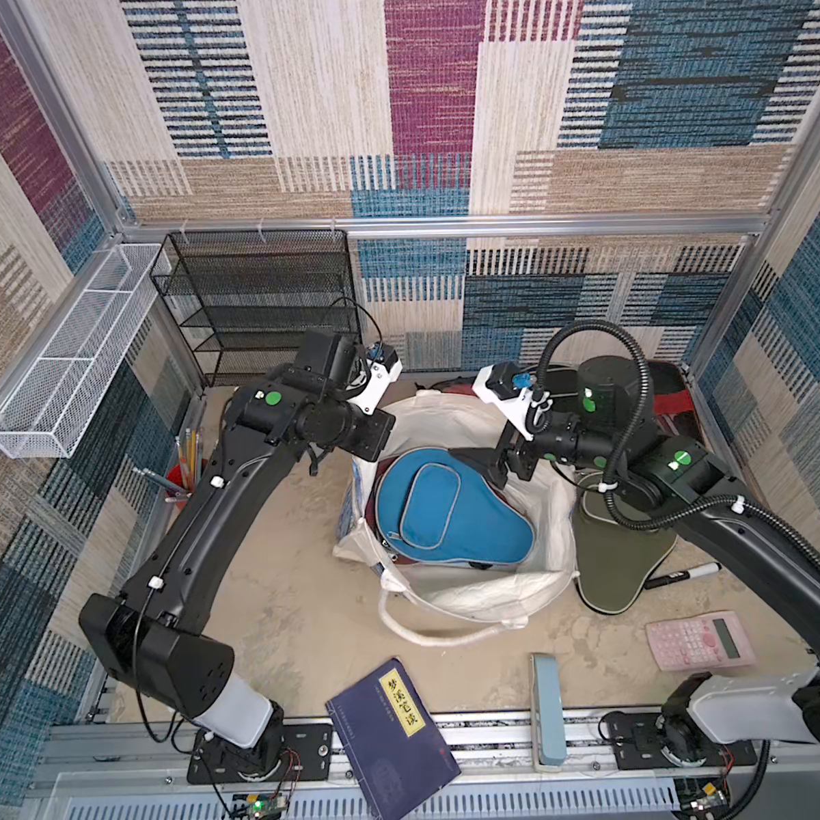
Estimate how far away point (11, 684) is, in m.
0.707
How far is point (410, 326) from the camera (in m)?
1.165
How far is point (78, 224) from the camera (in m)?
0.858
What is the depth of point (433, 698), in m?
0.795
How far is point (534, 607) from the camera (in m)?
0.674
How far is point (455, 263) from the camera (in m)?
1.049
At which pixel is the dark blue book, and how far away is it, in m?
(385, 729), 0.763 m
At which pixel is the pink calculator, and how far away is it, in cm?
(705, 641), 83.0 cm
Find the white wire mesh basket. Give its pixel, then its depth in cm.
(47, 413), 71.4 cm
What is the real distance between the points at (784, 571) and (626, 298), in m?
0.804
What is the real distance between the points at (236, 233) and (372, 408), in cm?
51.0
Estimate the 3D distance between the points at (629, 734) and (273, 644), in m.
0.561
